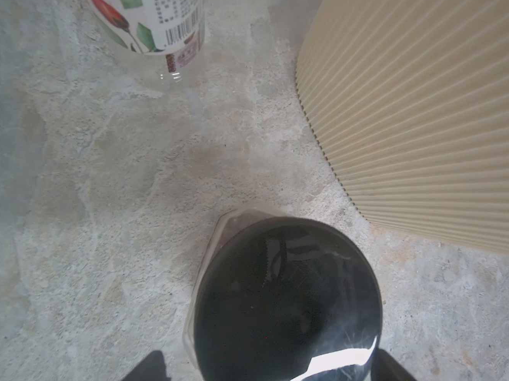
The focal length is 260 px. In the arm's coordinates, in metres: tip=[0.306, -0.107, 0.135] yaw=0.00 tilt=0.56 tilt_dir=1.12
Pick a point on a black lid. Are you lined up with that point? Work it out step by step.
Black lid: at (287, 325)
Spot straight below the gripper: (270, 357)
Gap right in the picture: about 0.006 m
Gap up in the picture: about 0.010 m
Picture right, in the arm's axes = (cos(yaw), sin(yaw)) = (cos(0.00), sin(0.00)) = (1.000, 0.000)
Picture up, in the arm's axes = (-sin(yaw), cos(yaw)) = (0.000, 1.000)
Move = gap right * picture right + gap up * picture up = 0.006 * (1.000, 0.000) + 0.010 * (0.000, 1.000) = (0.006, 0.010) m
Goal = tip + move = (0.306, -0.107) + (0.006, 0.010) = (0.312, -0.097) m
Length of the move = sqrt(0.006^2 + 0.010^2) = 0.012 m
Lined up (within 0.02 m)? 0.012 < 0.02, so yes
